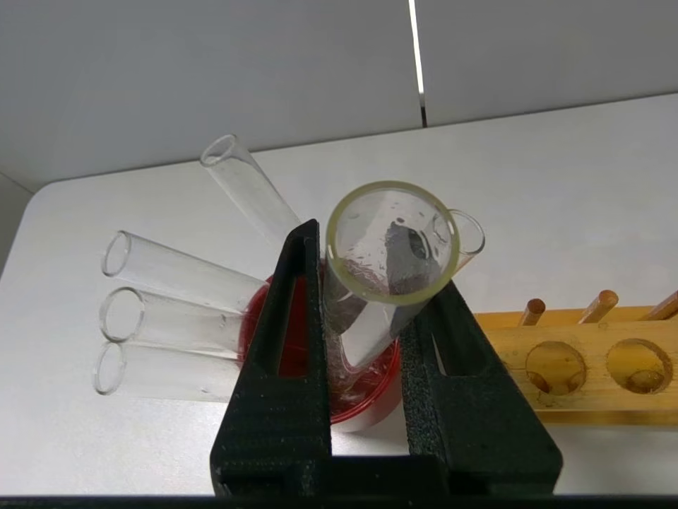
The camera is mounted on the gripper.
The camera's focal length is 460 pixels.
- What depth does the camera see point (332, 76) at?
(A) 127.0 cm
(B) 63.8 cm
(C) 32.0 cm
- (C)
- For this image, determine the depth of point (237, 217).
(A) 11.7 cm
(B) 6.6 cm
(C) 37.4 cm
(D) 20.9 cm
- (C)
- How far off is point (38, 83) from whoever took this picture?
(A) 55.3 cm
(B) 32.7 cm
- (B)
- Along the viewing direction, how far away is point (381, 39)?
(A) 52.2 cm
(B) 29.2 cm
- (B)
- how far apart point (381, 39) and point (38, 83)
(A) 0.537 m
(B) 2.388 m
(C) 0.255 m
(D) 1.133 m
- (C)
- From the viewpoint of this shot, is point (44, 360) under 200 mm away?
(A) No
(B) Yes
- (A)
